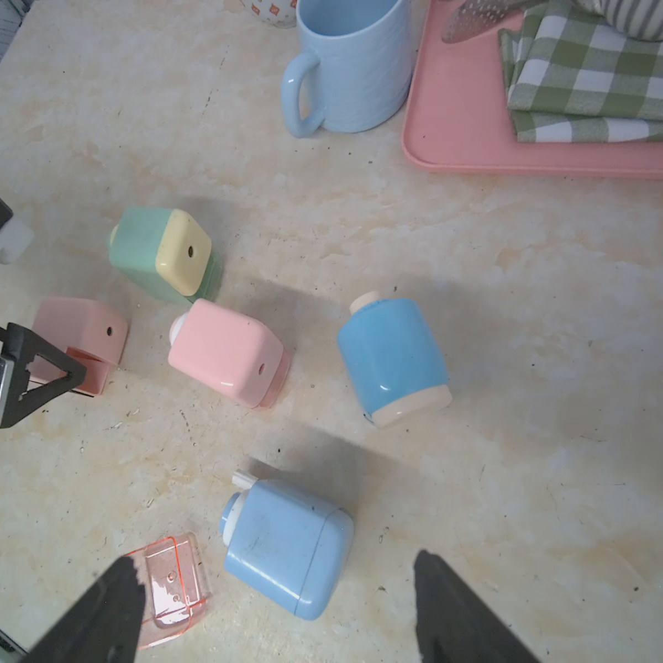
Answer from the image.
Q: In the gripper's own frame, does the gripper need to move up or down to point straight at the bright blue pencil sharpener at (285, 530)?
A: You'd move down.
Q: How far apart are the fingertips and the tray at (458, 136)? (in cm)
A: 36.2 centimetres from the fingertips.
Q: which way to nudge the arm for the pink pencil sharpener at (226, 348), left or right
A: Left, judging by the image.
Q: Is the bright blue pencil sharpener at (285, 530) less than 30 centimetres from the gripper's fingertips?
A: yes
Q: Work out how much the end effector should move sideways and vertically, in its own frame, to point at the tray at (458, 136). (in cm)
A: Go 15.5 centimetres right and 10.1 centimetres up.
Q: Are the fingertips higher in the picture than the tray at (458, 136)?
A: No.
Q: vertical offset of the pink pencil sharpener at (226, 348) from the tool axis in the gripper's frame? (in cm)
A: It's 2.4 centimetres down in the gripper's frame.
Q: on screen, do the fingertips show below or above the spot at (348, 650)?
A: In the 2D image, the fingertips are above the spot at (348, 650).
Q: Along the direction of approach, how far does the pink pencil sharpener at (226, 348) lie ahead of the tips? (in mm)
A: 166 millimetres forward.
